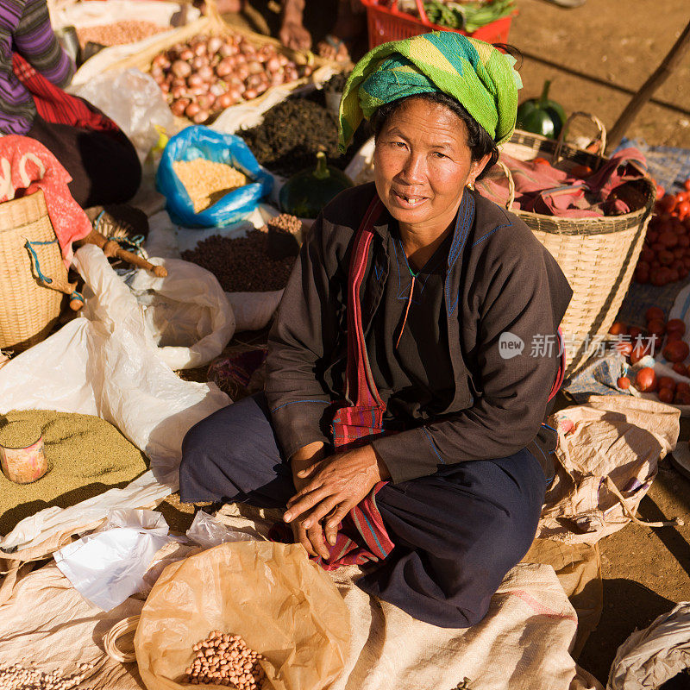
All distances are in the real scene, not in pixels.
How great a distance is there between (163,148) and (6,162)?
136 centimetres

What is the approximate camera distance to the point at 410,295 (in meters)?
1.92

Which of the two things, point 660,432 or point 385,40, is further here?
point 385,40

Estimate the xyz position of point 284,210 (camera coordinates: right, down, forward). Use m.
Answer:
(-0.31, -0.69, 3.51)

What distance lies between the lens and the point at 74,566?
1.96 metres

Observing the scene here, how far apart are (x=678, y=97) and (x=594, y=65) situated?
0.78m

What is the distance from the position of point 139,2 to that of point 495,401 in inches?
181

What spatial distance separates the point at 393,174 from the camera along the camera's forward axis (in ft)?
5.70

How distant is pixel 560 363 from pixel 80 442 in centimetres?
167

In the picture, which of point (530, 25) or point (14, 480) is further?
point (530, 25)

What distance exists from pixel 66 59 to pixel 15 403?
1.91 metres

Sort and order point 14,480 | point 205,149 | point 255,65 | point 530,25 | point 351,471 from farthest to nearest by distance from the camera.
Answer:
point 530,25 > point 255,65 > point 205,149 > point 14,480 > point 351,471

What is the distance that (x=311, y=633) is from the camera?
1756 mm

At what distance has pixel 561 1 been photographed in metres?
6.57

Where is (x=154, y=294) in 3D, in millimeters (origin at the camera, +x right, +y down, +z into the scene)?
(-801, -212, 2893)

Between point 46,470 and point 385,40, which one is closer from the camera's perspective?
point 46,470

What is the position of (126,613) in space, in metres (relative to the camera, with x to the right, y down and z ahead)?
(-0.61, 0.75, 1.92)

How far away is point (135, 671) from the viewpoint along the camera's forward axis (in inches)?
69.7

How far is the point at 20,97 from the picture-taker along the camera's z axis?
3055 millimetres

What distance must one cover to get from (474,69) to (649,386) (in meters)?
1.73

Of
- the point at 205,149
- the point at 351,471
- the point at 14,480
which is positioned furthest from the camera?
the point at 205,149

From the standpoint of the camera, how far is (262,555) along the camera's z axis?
6.16 ft

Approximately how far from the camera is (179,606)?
1820mm
